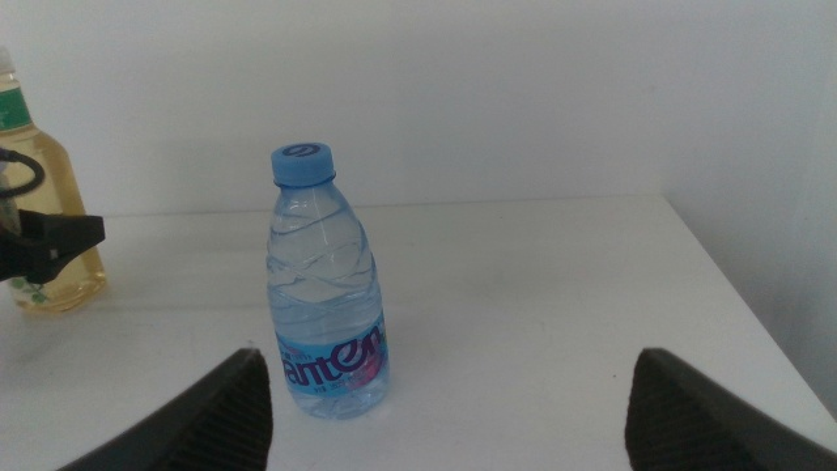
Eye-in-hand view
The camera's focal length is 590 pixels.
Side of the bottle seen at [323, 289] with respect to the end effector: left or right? left
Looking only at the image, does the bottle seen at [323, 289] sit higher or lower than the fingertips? higher
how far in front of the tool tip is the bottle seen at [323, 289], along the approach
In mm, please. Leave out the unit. 193
